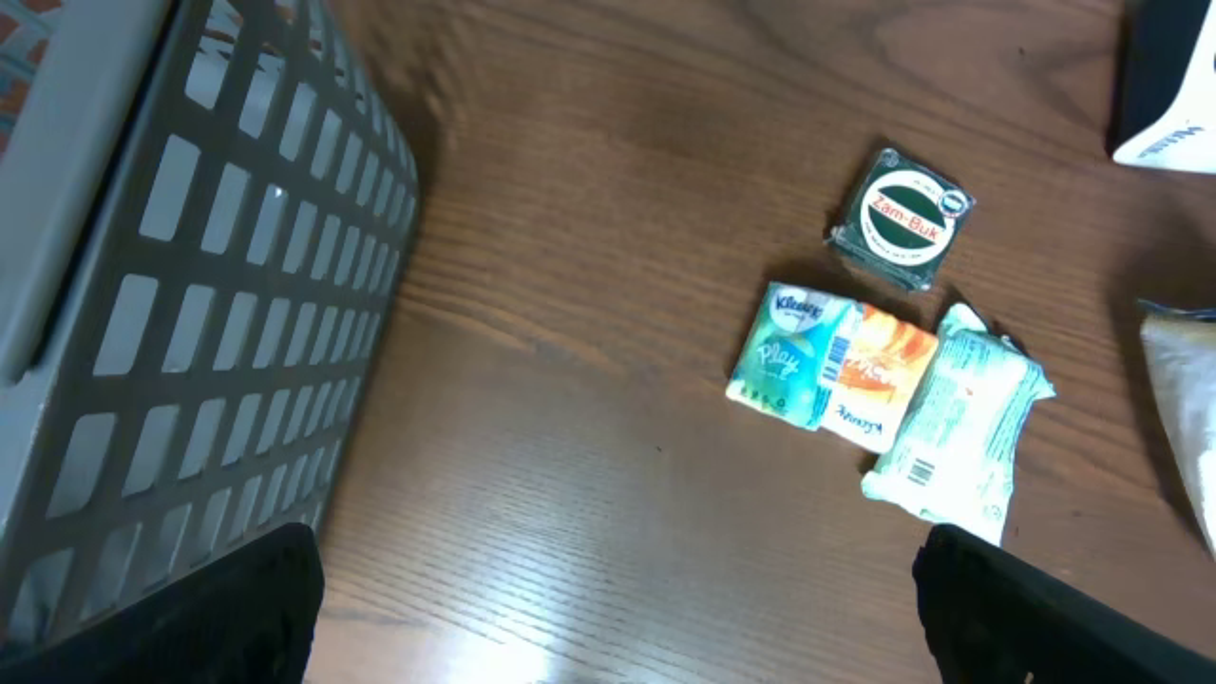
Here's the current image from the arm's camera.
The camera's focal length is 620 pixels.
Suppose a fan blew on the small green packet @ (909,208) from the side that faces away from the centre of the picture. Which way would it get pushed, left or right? left
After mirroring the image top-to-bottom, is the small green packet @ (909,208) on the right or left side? right
